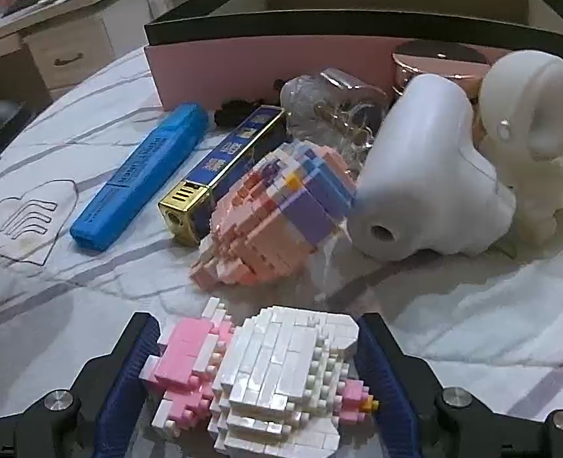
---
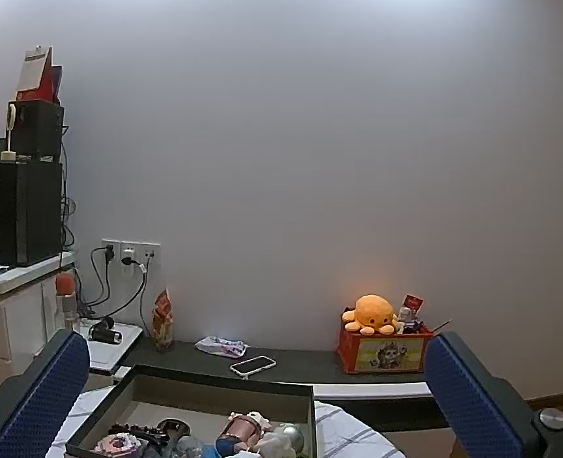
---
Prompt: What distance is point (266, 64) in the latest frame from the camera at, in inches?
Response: 57.0

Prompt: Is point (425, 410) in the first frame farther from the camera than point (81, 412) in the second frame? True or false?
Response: false

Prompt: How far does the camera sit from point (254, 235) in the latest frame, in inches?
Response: 59.9

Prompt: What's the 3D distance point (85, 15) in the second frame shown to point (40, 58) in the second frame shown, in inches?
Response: 13.7

